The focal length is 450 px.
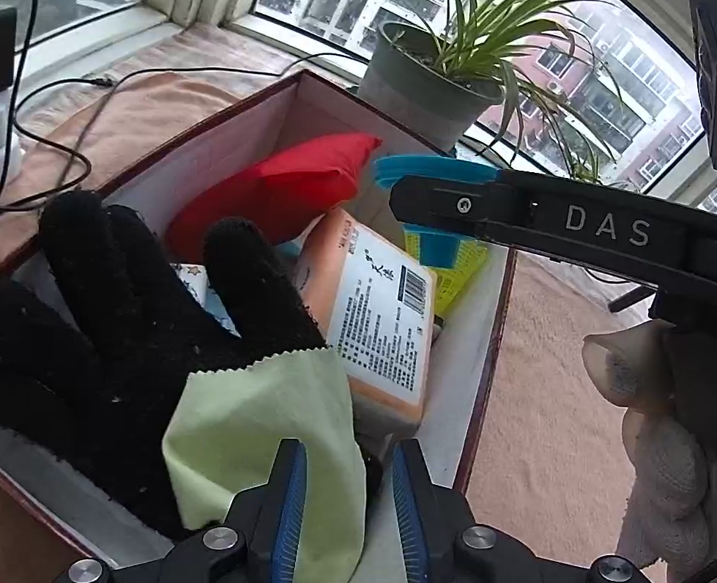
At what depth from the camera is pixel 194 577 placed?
62mm

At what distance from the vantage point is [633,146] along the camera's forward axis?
1.776 feet

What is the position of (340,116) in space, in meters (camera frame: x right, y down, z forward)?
(-0.012, -0.127, 0.307)

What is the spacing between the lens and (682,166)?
1.682 feet

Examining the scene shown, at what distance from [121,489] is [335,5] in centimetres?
60.5

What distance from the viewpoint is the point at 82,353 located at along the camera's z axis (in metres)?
0.15

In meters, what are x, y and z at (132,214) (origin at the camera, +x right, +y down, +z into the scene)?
(-0.096, -0.035, 0.174)

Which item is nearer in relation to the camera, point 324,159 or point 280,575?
point 280,575

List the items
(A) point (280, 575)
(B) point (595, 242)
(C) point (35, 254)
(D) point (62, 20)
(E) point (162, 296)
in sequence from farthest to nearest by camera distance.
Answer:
(D) point (62, 20)
(E) point (162, 296)
(C) point (35, 254)
(B) point (595, 242)
(A) point (280, 575)

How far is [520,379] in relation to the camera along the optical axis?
35.1 cm

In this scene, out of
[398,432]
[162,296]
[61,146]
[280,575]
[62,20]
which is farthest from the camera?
[62,20]

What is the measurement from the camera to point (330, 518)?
175 mm

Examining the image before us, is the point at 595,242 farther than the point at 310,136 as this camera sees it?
No

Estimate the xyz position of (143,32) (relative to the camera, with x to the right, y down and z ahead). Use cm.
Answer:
(-25.7, -32.3, 43.9)

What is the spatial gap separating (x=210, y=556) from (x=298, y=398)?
10.6cm

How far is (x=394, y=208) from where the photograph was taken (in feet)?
0.56

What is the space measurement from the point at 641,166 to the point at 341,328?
585 mm

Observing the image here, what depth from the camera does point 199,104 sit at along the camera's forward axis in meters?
0.39

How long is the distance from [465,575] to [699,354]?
0.10m

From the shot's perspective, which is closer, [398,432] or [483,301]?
[398,432]

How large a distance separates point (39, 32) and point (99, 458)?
43.4cm

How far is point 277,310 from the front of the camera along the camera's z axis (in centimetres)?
17.7

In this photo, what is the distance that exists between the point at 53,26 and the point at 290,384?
459 mm
